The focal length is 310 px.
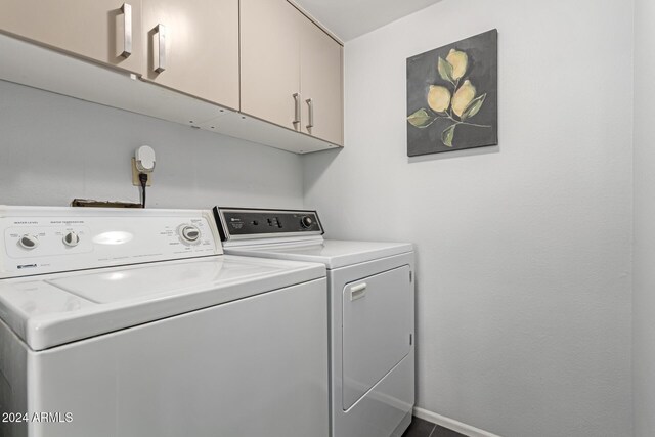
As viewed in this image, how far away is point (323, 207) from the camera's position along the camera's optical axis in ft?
6.95

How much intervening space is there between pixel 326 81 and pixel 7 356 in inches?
69.5

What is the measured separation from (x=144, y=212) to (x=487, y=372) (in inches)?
67.1

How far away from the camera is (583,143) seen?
126 centimetres

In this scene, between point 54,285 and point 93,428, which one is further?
point 54,285

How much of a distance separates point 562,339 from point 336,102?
1682 millimetres

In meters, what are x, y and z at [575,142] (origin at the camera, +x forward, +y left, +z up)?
(1.28, -1.04, 0.32)

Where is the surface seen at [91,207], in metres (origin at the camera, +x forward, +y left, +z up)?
(1.05, 0.81, 0.04)

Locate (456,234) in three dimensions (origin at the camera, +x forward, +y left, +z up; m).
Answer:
(1.58, -0.67, -0.08)

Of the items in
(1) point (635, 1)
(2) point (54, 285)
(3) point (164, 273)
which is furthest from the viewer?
(1) point (635, 1)

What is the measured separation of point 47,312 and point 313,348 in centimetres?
66

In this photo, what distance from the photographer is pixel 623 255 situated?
3.94 ft

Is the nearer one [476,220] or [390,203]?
[476,220]

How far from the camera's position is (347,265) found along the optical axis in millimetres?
1107

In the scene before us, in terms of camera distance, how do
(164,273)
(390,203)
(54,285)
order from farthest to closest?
(390,203)
(164,273)
(54,285)

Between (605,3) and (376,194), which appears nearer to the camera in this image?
(605,3)

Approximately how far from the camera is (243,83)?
1.33m

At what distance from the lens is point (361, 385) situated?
1174mm

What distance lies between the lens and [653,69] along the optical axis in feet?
2.88

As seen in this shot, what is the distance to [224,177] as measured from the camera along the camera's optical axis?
5.60ft

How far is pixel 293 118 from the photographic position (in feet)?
5.17

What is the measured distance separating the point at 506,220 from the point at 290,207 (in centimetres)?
131

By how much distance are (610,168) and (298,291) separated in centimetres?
132
